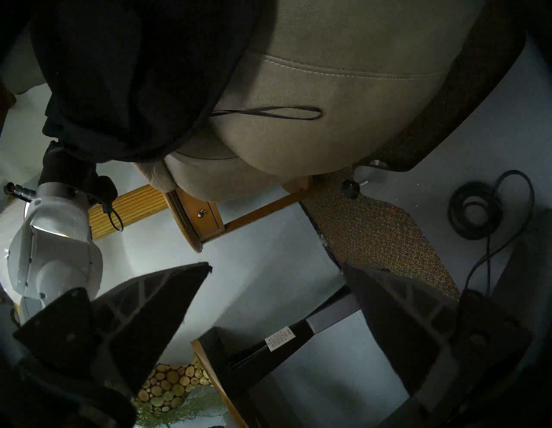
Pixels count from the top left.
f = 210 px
Prompt: How far is the surface at (x=302, y=137) away from the surface at (x=161, y=187)?
Response: About 12.6 inches

Prompt: How far is the surface at (x=371, y=302) away from the surface at (x=244, y=131)?
Response: About 8.5 inches

Prompt: How far is the surface at (x=289, y=242) away from the surface at (x=172, y=399)?
Response: About 35.4 inches

Prompt: Which of the surface at (x=161, y=187) or the surface at (x=310, y=249) is the shorter distance from the camera?
Response: The surface at (x=161, y=187)

Prompt: Given the surface at (x=289, y=242) and the surface at (x=371, y=302), return the one farther from the camera.
Response: The surface at (x=289, y=242)

Prompt: Estimate how far from the lens the surface at (x=302, y=137) is.
Response: About 9.2 inches

Prompt: Where along the depth axis is the surface at (x=244, y=131), counting from the camera?
Response: About 9.4 inches

